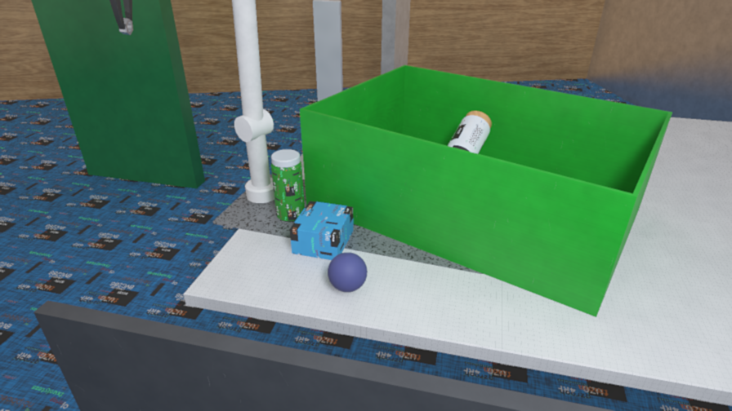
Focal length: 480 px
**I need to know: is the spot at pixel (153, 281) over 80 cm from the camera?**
Yes.

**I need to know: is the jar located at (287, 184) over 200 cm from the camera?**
No.

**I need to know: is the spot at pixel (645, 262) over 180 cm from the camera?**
No.

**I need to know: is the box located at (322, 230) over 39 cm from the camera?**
Yes.

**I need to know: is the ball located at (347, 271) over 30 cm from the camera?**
Yes.

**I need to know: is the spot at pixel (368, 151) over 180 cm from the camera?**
No.

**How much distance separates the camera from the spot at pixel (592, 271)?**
73.1 cm.

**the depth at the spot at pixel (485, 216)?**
80.0 cm.

